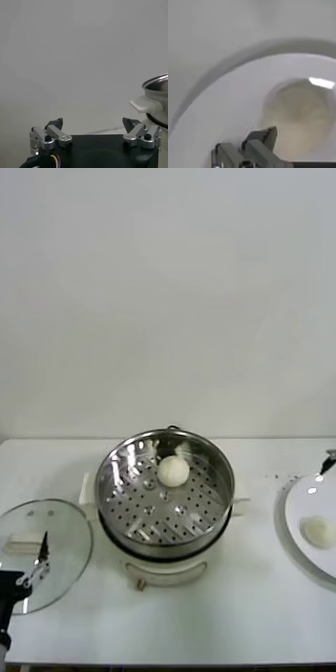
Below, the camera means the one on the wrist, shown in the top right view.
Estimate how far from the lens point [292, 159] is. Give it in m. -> Roughly 0.372 metres.
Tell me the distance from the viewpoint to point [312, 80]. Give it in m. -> Somewhere near 0.361 metres.
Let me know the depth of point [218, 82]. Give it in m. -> It's roughly 0.362 metres from the lens.
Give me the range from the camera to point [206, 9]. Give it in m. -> It's about 0.396 metres away.
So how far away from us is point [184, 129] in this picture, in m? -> 0.365 metres, roughly.
